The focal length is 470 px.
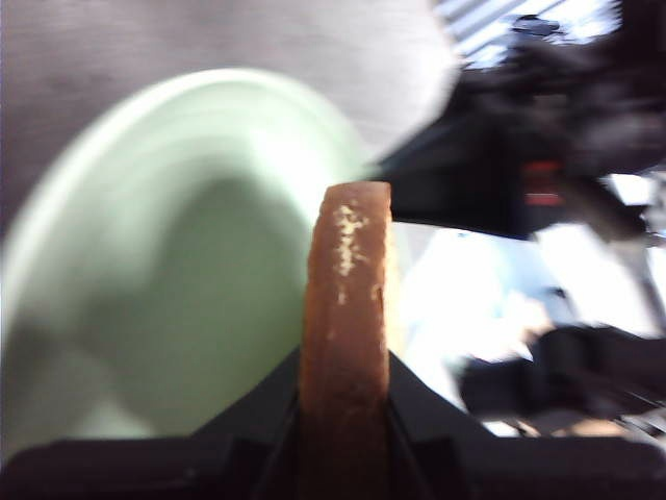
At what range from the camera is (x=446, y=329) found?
0.507m

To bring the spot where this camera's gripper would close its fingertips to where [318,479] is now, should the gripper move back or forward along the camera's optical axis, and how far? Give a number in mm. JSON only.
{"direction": "back", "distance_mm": 50}

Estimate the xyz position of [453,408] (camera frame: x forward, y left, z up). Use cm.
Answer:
(8.8, -2.1, -2.9)

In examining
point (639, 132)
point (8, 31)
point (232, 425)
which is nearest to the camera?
point (232, 425)

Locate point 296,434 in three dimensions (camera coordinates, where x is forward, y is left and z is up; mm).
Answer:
(90, 9, -35)

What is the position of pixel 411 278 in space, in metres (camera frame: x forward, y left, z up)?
(0.472, -0.071, -0.028)

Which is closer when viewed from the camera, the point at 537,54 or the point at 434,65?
the point at 537,54

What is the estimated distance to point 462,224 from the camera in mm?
222

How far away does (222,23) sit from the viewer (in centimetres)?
37.0

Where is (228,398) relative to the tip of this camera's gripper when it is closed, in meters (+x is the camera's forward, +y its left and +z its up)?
(0.081, 0.051, -0.040)

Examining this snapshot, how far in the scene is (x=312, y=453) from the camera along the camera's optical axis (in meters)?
0.084

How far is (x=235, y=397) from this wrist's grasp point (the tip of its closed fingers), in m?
0.105

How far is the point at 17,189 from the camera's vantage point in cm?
21.6

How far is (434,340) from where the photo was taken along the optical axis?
0.484m

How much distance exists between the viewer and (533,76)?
22.5cm

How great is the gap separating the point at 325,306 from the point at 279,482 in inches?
1.23

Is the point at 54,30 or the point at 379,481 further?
the point at 54,30

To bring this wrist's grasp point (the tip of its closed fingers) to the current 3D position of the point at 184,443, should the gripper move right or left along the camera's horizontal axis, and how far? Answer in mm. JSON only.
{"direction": "left", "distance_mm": 19}

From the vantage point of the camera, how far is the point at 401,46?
63.0 cm

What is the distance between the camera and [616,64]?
21.4 cm

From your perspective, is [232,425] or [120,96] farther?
[120,96]

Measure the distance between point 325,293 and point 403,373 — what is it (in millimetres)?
27

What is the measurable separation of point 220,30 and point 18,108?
178 millimetres

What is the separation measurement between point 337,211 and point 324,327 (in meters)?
0.027

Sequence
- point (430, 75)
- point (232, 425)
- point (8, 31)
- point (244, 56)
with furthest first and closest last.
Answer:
point (430, 75) → point (244, 56) → point (8, 31) → point (232, 425)

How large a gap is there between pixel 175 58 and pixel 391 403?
29.9 cm

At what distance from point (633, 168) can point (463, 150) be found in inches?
2.97
